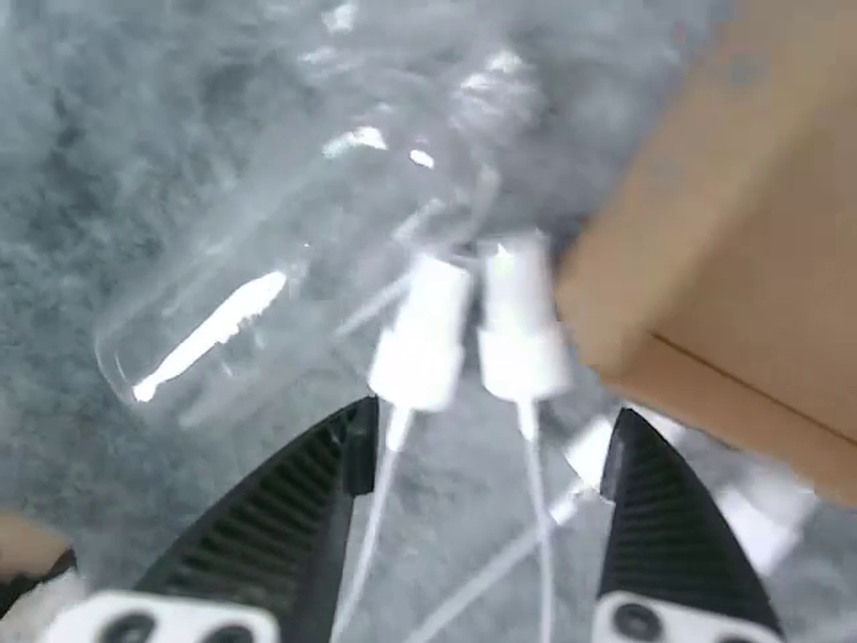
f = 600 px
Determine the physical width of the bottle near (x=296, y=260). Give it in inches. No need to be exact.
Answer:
2 inches
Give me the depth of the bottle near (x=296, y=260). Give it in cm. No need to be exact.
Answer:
16 centimeters
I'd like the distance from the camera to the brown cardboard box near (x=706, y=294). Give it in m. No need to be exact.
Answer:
0.17 meters
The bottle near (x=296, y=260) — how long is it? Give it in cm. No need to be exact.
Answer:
15 centimeters
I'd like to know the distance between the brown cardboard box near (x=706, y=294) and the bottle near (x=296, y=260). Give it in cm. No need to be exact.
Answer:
11 centimeters
